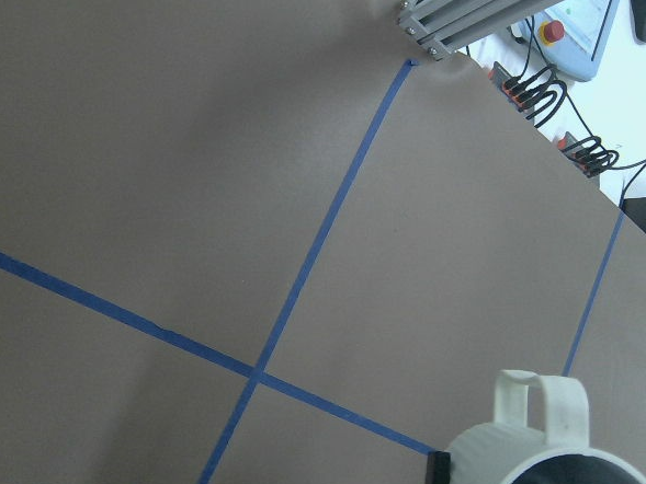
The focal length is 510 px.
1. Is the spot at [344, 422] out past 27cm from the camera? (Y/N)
Y.
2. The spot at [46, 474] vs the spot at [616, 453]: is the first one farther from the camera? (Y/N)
N.
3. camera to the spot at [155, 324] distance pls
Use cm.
41.3cm.
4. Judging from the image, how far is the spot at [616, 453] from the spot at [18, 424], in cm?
73.3cm.
